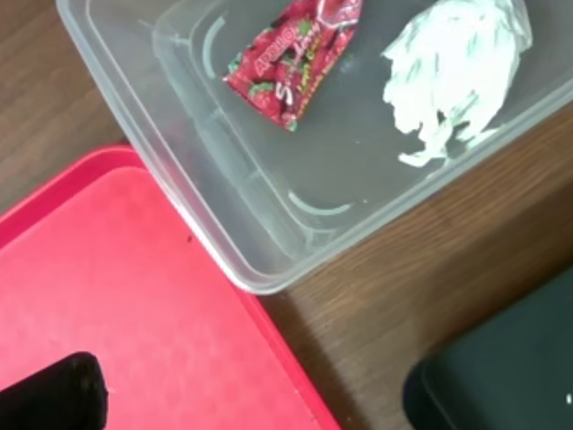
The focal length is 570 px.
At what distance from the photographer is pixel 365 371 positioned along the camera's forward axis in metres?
0.359

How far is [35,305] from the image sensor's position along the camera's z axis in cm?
41.5

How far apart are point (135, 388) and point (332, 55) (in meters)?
0.252

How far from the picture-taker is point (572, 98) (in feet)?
0.966

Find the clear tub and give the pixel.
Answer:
(130,28)

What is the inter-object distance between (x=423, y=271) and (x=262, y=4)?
0.644ft

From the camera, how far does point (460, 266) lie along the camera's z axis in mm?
339

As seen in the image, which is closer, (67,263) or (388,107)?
(388,107)

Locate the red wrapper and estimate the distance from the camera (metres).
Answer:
(311,20), 0.333 metres

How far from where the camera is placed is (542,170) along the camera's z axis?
32.1 cm

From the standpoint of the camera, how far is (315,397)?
0.361 m

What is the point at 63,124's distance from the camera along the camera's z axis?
40.5cm

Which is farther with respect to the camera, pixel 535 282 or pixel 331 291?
pixel 331 291

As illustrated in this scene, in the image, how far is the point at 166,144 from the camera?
279mm

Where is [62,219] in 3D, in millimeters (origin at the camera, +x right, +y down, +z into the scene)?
(-147, 2, 406)

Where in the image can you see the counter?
[345, 306]

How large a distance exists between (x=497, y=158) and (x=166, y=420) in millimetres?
271

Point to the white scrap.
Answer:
[460, 55]

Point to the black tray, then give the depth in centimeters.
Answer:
[523, 385], 32.9 centimeters

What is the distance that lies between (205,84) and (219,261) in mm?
149

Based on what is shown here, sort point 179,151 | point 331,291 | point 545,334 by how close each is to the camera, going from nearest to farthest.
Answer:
point 179,151
point 545,334
point 331,291

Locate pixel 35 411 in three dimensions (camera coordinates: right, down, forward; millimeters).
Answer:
(-33, 26, 84)
